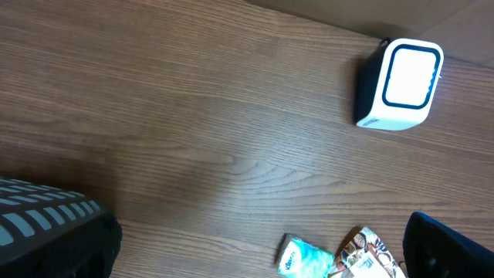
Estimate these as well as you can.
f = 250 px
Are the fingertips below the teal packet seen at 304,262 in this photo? No.
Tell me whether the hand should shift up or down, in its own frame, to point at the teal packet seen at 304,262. You'd move down.
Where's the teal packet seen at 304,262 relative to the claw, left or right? Going by the photo, right.
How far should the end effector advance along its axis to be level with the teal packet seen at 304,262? About 17.6 cm, forward only.
